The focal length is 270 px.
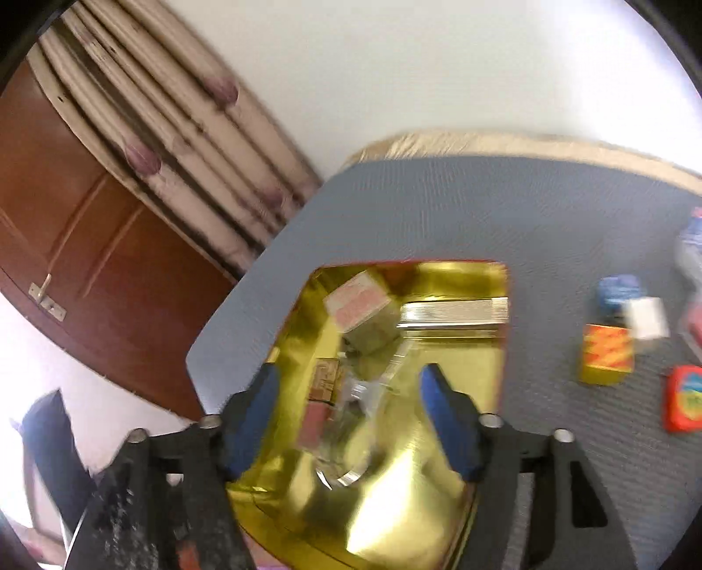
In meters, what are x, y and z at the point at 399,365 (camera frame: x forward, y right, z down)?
(0.201, 0.037, 0.052)

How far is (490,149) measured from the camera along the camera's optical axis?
1.030 ft

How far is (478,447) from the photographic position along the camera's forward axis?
0.066 metres

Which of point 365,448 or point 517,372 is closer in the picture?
point 517,372

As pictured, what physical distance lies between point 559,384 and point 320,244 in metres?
0.330

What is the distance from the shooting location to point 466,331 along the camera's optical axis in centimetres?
17.8

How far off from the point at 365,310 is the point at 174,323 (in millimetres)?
829

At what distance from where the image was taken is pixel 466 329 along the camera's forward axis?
0.579 ft

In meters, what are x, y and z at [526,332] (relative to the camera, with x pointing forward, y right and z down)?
(0.164, 0.127, 0.025)

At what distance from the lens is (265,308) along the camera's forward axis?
1.138ft

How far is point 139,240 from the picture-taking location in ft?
2.065

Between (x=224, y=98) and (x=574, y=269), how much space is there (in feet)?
2.690

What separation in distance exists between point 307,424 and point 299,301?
4.38 inches

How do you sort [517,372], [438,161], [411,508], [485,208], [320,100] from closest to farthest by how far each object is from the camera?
[411,508]
[517,372]
[485,208]
[438,161]
[320,100]

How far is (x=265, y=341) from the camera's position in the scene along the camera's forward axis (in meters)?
0.307

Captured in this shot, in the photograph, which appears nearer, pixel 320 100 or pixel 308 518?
pixel 308 518

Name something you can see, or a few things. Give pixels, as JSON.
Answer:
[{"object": "yellow block", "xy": [608, 353]}]

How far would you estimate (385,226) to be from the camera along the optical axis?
1.066 feet
